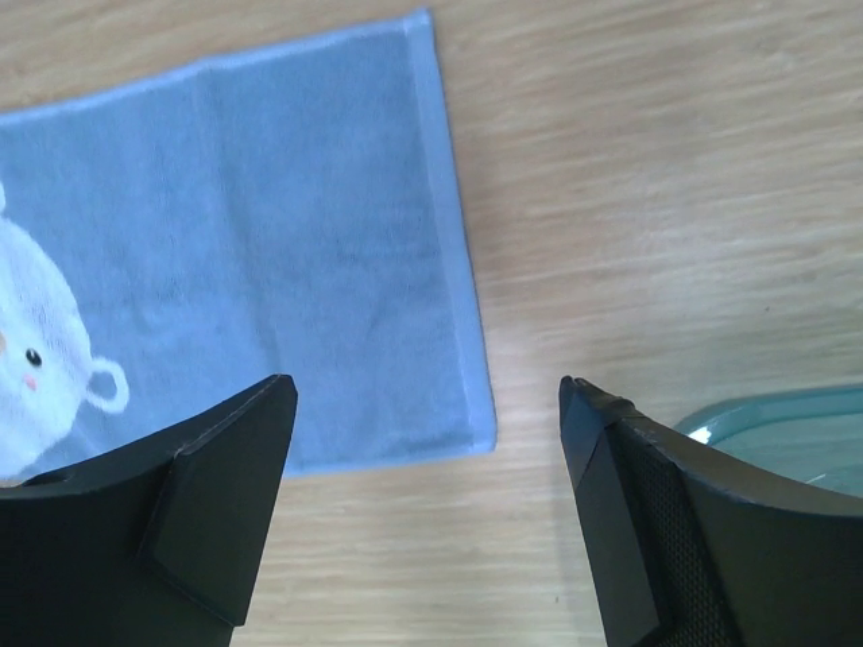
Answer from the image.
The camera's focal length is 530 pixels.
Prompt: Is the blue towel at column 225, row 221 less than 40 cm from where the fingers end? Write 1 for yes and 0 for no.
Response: 1

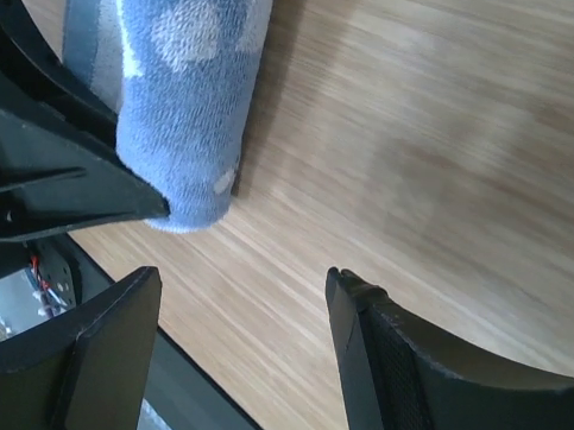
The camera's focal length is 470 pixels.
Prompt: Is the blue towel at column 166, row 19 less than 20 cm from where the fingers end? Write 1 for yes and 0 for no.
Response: 1

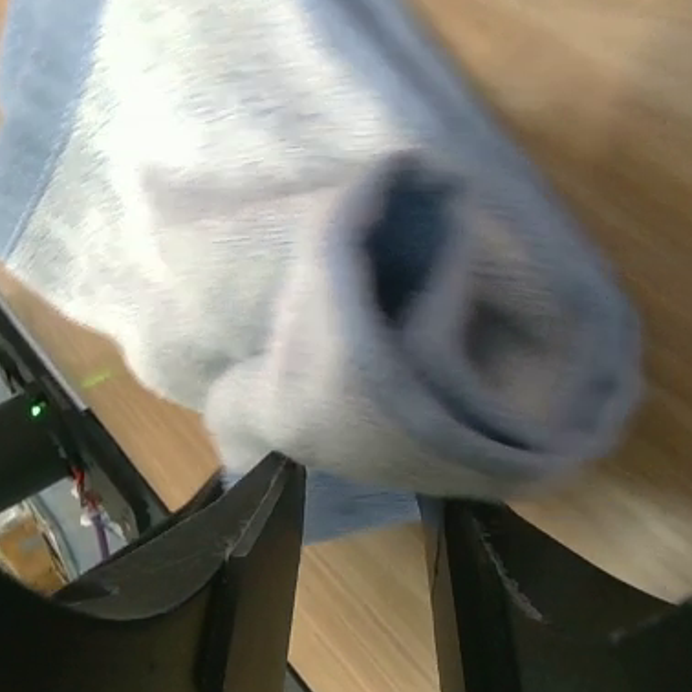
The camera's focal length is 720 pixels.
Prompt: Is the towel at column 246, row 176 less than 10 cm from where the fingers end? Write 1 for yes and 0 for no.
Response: 1

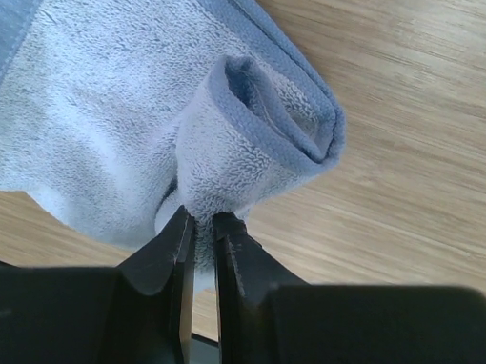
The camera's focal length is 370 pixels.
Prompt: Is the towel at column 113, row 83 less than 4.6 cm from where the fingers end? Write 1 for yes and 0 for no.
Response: 0

